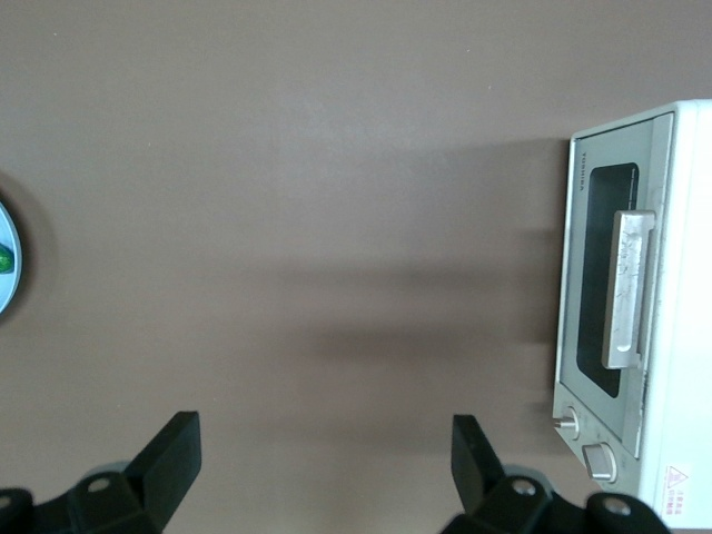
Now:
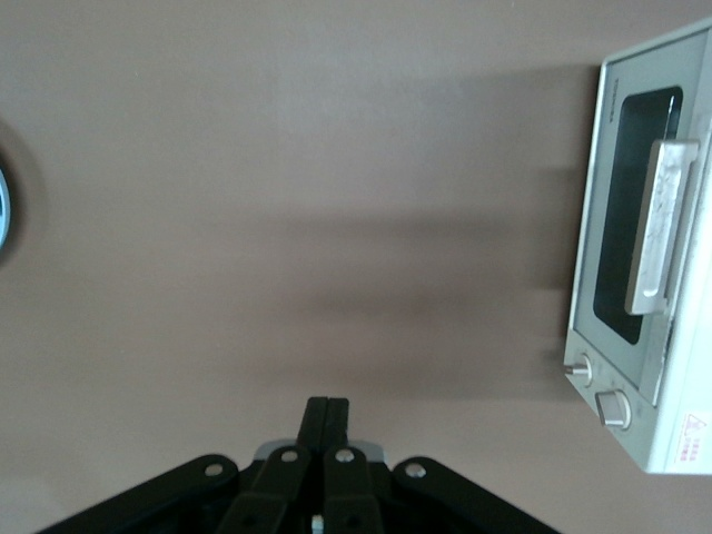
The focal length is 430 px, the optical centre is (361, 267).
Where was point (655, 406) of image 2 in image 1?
[638, 458]
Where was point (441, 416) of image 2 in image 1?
[434, 471]
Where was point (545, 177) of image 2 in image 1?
[526, 238]
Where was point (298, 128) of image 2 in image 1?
[297, 193]
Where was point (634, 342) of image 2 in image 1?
[615, 395]
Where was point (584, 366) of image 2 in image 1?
[571, 419]
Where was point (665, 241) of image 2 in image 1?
[634, 301]
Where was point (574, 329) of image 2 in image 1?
[560, 382]
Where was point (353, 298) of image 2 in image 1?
[347, 353]
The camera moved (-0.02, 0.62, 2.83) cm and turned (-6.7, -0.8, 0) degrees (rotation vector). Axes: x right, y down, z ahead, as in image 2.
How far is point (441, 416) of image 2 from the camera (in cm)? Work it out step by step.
Same point in image 1: (434, 471)
Lens distortion: small
With the camera's turn undone = (434, 471) rotated by (6.7, 0.8, 0) degrees = (437, 413)
Parallax in x = 437 - 441 = -4 px, too small to triangulate
Estimated depth ~ 59.1 cm
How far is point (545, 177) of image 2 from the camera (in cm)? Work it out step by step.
Same point in image 1: (526, 238)
Lens distortion: small
With the camera's turn undone = (526, 238) rotated by (6.7, 0.8, 0) degrees = (535, 187)
Parallax in x = 535 - 545 = -10 px
Pixels from centre = 535 - 361 = 174 px
Depth = (focal length * move right - pixels from centre * move ahead) / parallax = (430 * (-0.02) - 174 * 2.83) / (-10) = (-8.6 - 492.42) / (-10) = -501.02 / (-10) = 50.1 cm
